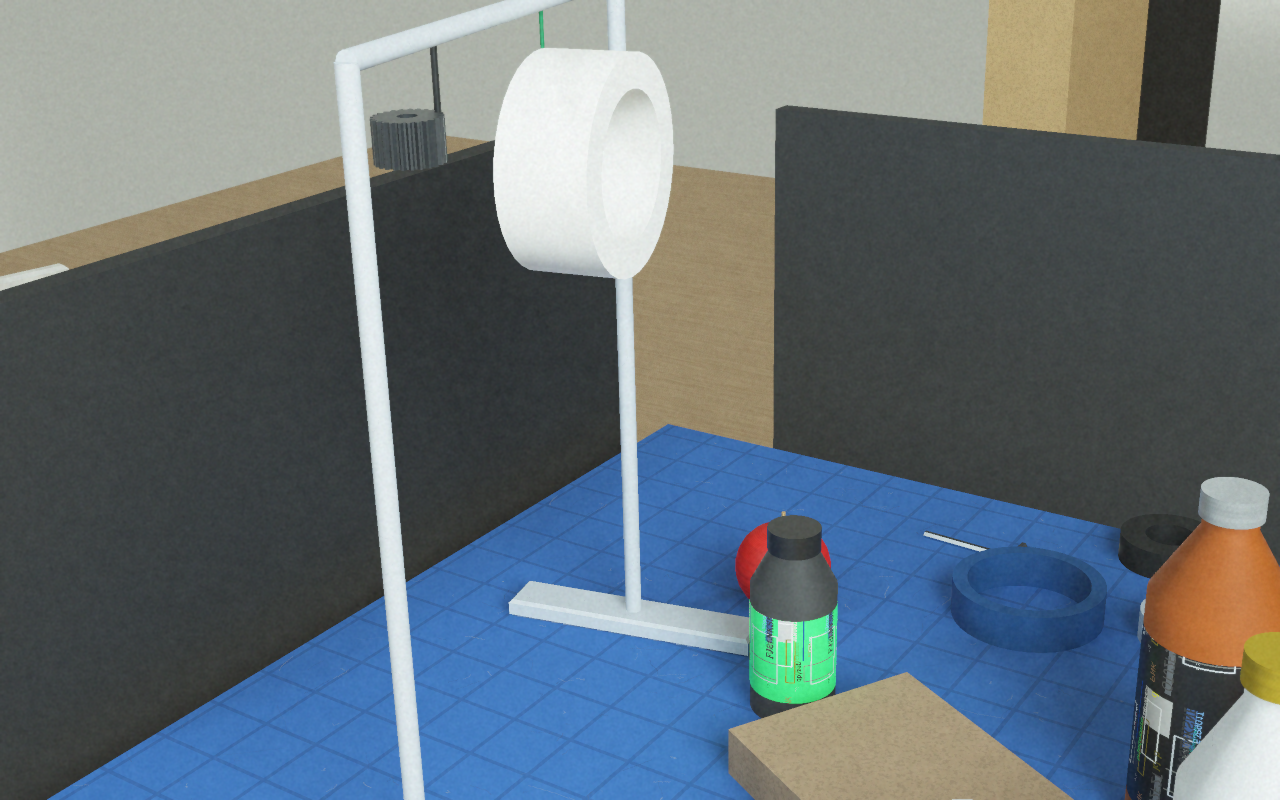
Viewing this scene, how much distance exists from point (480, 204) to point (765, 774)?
1.593ft

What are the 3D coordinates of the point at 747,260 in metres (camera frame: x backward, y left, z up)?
(-5.043, -0.342, 0.444)

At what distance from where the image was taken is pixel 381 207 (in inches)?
40.74

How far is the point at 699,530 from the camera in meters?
1.123

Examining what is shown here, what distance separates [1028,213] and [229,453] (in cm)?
67.5

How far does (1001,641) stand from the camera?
0.962 meters

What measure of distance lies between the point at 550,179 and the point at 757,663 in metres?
0.312

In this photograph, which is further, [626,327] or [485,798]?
[626,327]

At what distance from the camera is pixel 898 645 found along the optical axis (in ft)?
3.180

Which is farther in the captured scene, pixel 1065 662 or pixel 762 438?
pixel 762 438

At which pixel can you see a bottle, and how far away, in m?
(792, 619), 0.865 m

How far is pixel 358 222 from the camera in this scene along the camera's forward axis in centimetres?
63.4

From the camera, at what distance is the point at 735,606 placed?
1019mm

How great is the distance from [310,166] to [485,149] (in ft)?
18.060

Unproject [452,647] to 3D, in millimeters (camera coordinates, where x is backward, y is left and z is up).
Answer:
(-980, 116, -153)

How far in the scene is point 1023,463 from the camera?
1.358 metres

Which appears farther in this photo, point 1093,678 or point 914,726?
point 1093,678

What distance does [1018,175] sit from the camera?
1278mm
